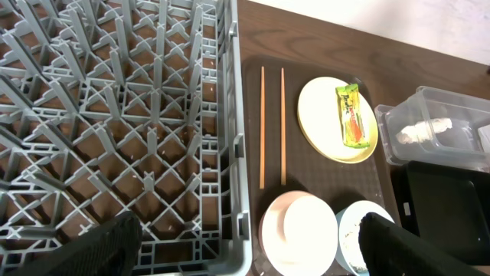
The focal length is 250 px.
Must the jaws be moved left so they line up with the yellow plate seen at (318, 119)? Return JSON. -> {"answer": false}
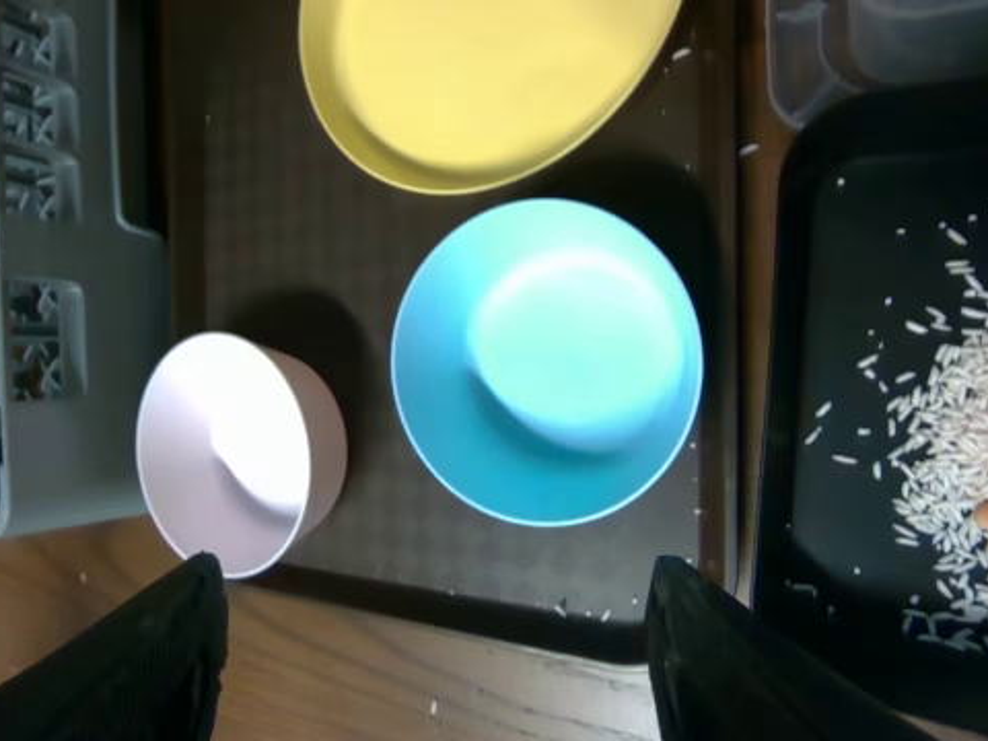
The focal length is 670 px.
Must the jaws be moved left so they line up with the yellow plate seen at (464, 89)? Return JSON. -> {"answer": false}
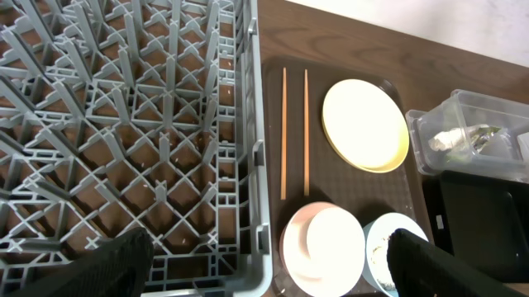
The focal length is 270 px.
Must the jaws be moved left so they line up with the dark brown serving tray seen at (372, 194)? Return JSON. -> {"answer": false}
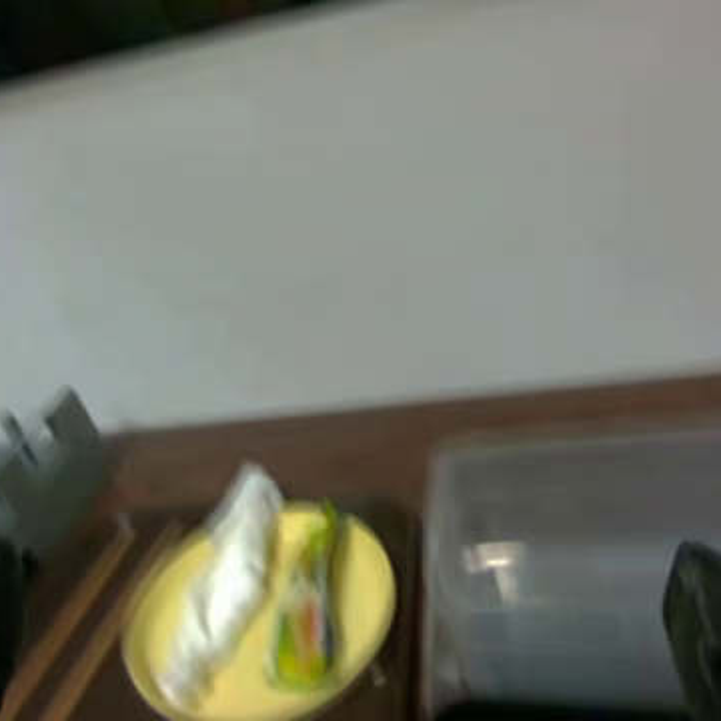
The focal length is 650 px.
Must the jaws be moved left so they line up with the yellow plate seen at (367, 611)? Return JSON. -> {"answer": false}
